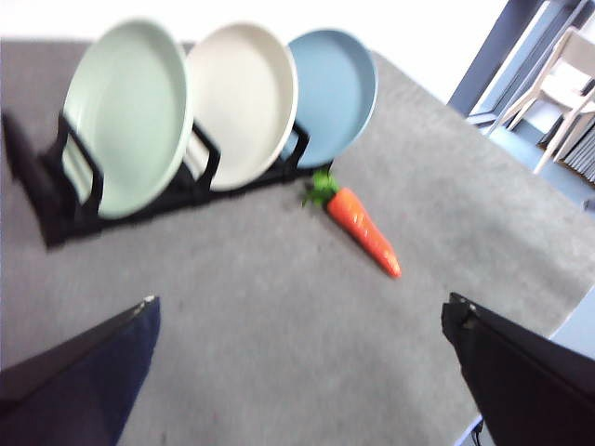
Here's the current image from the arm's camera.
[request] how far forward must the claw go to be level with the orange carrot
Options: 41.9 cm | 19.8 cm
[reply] 41.9 cm
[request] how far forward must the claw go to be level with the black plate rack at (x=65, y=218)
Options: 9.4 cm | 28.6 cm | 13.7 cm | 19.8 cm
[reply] 28.6 cm
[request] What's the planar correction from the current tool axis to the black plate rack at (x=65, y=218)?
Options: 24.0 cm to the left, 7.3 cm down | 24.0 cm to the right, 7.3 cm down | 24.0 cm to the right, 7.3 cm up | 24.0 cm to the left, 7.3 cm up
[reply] 24.0 cm to the left, 7.3 cm down
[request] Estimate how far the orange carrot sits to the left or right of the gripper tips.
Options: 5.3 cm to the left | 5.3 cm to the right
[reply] 5.3 cm to the right
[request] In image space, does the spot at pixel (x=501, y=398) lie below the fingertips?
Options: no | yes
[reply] yes
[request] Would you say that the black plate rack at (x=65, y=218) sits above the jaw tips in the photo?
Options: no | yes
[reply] yes
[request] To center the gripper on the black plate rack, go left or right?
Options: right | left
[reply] left
